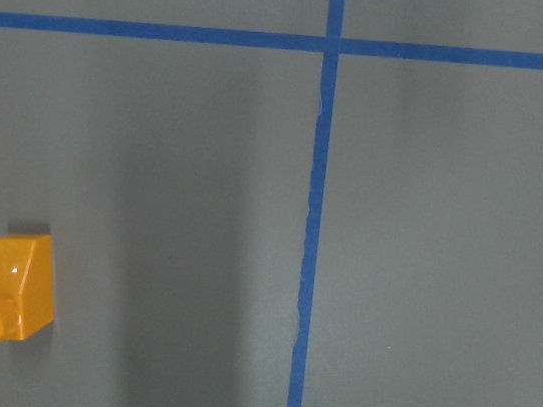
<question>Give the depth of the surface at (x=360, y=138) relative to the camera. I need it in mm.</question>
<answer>305 millimeters.</answer>
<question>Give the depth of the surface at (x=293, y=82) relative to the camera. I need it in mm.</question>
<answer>304 millimeters.</answer>
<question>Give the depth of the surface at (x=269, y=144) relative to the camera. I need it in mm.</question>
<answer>310 millimeters.</answer>
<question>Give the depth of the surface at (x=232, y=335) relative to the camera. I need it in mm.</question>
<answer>328 millimeters.</answer>
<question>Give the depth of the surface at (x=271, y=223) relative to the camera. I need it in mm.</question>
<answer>316 millimeters.</answer>
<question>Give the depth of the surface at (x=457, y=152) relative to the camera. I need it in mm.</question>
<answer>303 millimeters.</answer>
